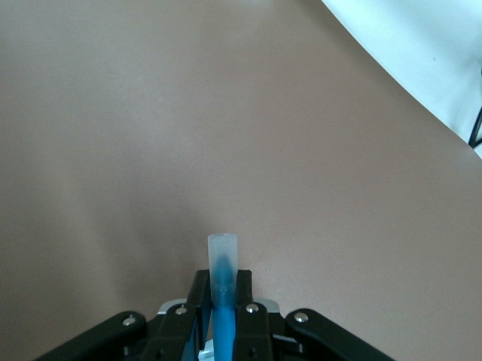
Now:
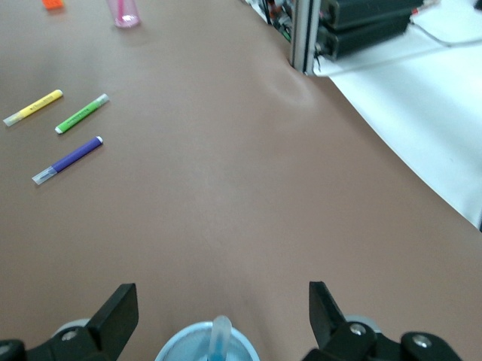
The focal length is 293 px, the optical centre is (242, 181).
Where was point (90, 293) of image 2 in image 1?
[41, 310]
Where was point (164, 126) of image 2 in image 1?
[70, 57]
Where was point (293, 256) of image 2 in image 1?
[277, 211]
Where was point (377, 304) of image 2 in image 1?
[374, 247]
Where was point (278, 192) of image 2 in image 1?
[245, 132]
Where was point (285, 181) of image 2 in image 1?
[251, 115]
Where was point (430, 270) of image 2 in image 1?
[422, 198]
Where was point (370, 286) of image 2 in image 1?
[364, 229]
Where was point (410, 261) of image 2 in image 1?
[402, 191]
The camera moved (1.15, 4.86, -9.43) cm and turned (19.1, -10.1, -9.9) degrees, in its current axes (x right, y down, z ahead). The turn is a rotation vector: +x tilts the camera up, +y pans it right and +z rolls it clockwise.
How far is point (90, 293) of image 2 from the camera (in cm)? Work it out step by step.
In image 1: (41, 310)
Lens distortion: small
Without the rotation = (41, 310) rotated by (-19.1, 10.1, 9.9) degrees = (50, 387)
Disparity in y = 387 - 293 = 94 px
Pixels from centre = 387 - 181 = 206 px
Depth = (focal length · move down - pixels from centre · move ahead) / disparity = (293 · 4.86 - 206 · (-9.43)) / 94 = (1423.98 - (-1942.58)) / 94 = 3366.56 / 94 = 35.8 cm
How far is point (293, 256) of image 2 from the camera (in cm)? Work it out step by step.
In image 1: (277, 211)
Lens distortion: small
Without the rotation = (277, 211) rotated by (-19.1, 10.1, 9.9) degrees = (322, 332)
Disparity in y = 332 - 256 = 76 px
Pixels from centre = 332 - 181 = 151 px
Depth = (focal length · move down - pixels from centre · move ahead) / disparity = (293 · 4.86 - 151 · (-9.43)) / 76 = (1423.98 - (-1423.93)) / 76 = 2847.91 / 76 = 37.5 cm
